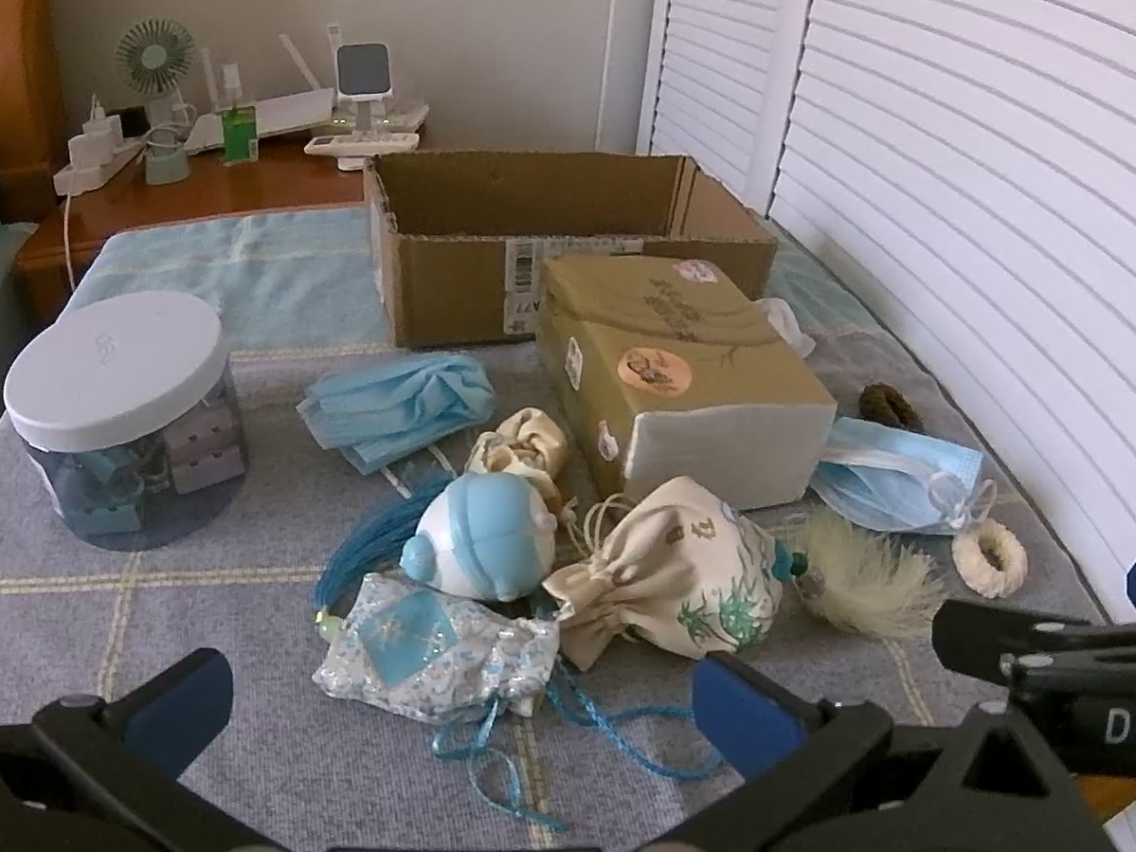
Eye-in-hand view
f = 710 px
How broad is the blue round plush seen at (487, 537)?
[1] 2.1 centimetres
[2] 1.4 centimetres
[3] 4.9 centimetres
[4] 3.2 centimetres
3
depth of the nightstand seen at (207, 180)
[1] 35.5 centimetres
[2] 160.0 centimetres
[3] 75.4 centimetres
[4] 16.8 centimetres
3
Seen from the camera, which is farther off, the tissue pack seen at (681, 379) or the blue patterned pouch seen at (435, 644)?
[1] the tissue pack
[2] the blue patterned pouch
1
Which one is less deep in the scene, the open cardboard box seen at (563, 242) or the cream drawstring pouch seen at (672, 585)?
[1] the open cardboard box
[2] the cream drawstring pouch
2
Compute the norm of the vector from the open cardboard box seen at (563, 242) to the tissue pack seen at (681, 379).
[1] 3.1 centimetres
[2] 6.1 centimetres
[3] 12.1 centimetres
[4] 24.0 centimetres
3
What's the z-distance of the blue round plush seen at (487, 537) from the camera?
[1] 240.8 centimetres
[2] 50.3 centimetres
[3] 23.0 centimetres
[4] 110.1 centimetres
3
